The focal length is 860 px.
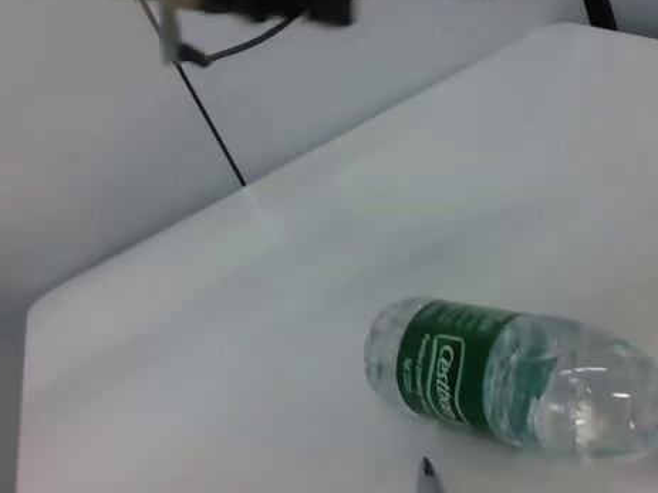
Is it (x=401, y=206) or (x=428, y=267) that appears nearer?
(x=428, y=267)

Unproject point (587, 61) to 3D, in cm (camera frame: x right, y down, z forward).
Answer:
(22.8, -16.3, 74.6)

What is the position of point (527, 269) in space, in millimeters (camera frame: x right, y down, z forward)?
(122, 14, 521)

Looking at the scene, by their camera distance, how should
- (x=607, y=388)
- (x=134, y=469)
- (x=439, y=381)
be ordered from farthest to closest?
(x=134, y=469) → (x=439, y=381) → (x=607, y=388)

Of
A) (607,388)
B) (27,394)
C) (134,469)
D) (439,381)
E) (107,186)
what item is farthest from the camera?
(107,186)

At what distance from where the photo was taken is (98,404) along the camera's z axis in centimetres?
60.3

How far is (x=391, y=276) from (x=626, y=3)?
44.1 centimetres

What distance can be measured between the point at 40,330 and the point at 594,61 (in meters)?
0.529

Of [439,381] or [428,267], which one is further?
[428,267]

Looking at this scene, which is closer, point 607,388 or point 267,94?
point 607,388

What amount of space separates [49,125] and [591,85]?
470mm

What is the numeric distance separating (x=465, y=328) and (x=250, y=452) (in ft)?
0.518

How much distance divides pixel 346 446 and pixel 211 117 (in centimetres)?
44.6

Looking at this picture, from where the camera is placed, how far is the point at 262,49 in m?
0.807

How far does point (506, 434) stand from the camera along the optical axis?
38.0 cm

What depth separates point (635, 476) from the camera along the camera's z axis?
1.185 feet

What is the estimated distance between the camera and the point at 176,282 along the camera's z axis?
718 millimetres

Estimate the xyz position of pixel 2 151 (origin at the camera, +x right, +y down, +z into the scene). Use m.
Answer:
(-0.284, -0.083, 0.770)

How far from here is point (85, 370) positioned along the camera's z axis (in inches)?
25.78

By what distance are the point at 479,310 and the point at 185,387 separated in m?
0.242

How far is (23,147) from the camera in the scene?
0.775m

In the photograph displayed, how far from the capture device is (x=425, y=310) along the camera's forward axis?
1.393 feet

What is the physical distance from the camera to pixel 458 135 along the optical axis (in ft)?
2.394
